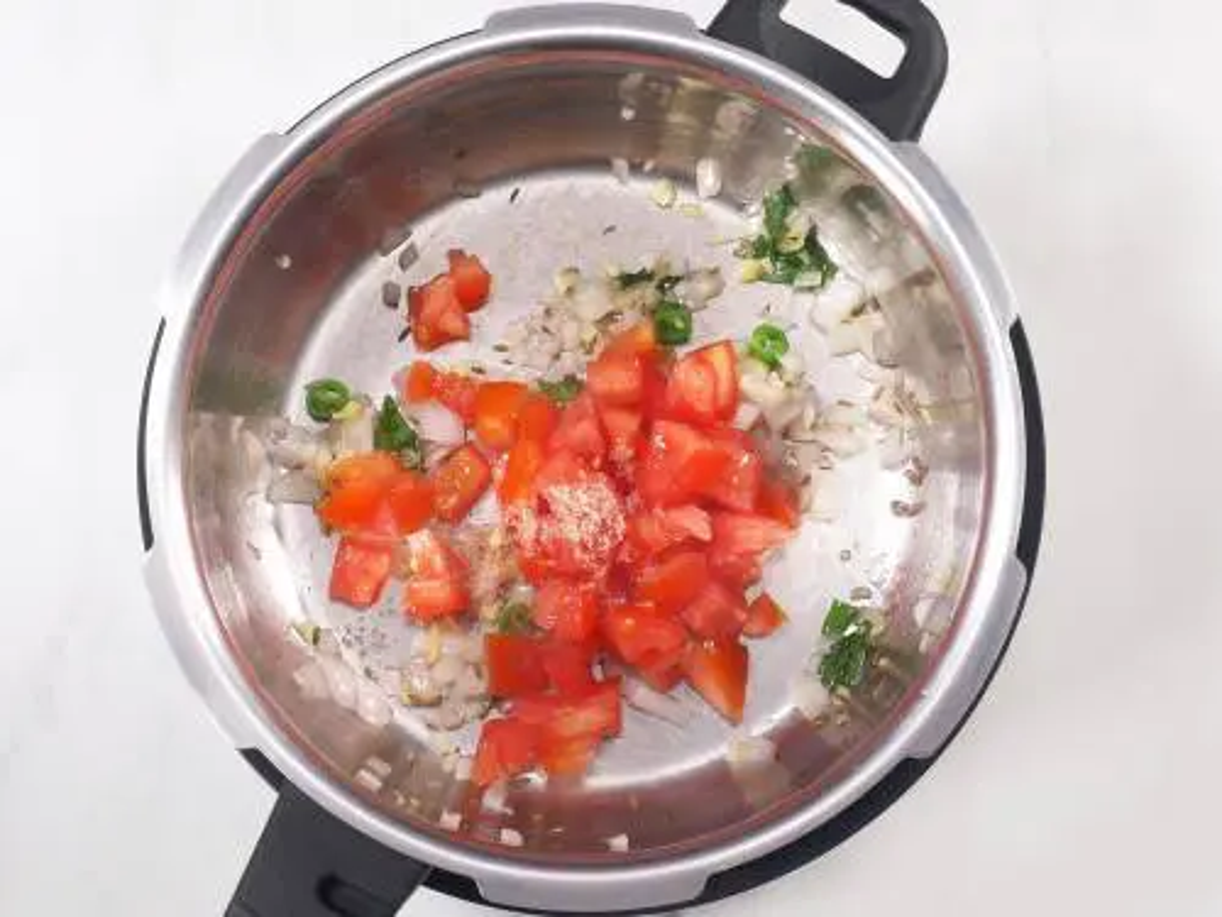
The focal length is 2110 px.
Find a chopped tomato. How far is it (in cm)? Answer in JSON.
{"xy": [575, 712], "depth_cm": 62.2}
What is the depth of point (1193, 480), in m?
0.644
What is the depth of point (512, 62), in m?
0.587
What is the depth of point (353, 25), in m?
0.651
